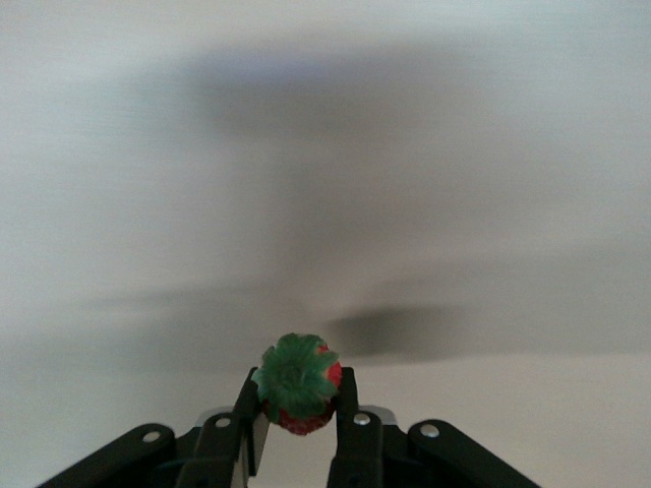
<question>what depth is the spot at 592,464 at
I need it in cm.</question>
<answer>about 18.5cm</answer>
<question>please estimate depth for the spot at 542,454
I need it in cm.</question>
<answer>about 18.9cm</answer>
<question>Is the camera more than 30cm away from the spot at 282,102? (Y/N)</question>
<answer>N</answer>
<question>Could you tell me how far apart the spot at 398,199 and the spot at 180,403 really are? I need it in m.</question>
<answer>about 0.170m</answer>
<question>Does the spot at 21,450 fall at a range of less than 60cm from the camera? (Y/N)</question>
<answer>Y</answer>
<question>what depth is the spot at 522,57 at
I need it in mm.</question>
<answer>about 118mm</answer>
